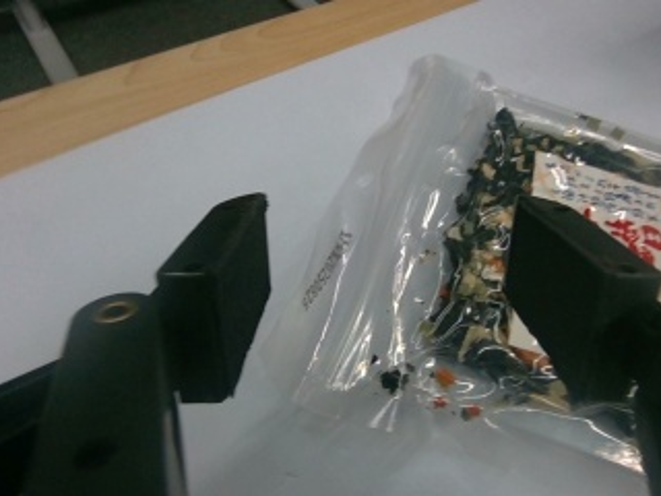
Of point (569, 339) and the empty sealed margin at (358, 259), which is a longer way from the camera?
the empty sealed margin at (358, 259)
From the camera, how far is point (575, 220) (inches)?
3.6 in
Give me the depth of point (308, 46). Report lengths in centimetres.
26.9 cm
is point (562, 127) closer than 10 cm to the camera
no
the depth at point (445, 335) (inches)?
5.7 in
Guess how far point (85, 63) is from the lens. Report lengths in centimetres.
128.8 cm
